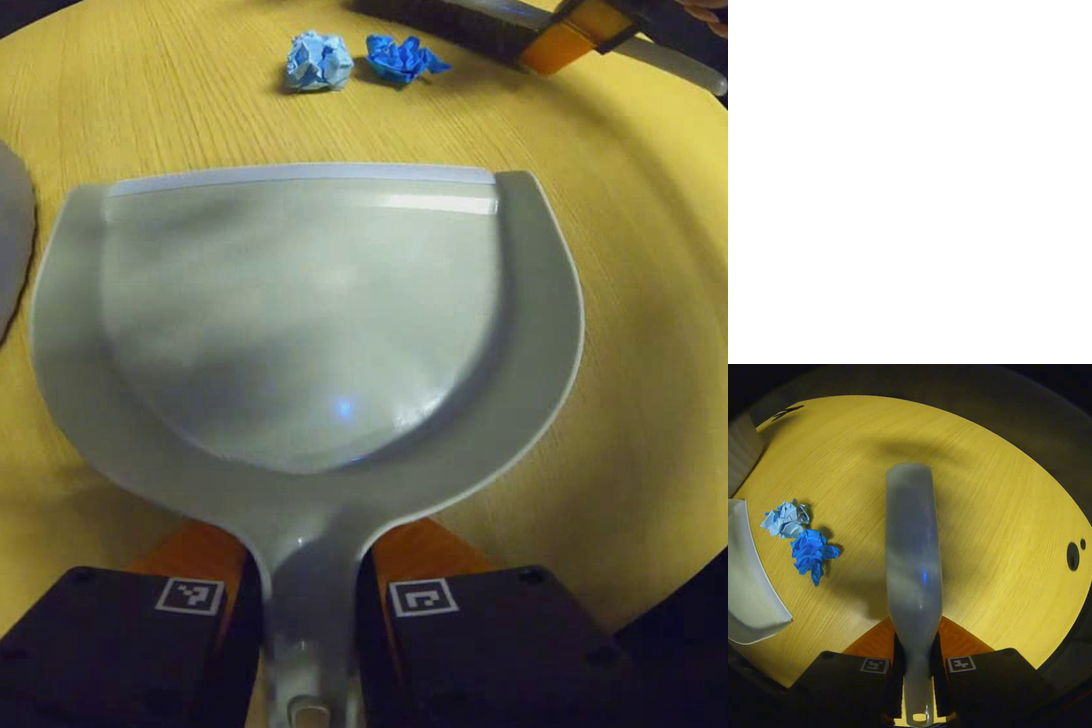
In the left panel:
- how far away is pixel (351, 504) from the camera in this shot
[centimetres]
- Around 11.7 cm.
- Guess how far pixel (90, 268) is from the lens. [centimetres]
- Around 13.6 cm.
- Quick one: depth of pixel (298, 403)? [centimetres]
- Around 14.9 cm.
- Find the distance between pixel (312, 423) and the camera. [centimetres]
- Around 14.8 cm.
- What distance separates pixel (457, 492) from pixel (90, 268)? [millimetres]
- Around 162 mm.
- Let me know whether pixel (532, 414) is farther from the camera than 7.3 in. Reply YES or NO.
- NO.
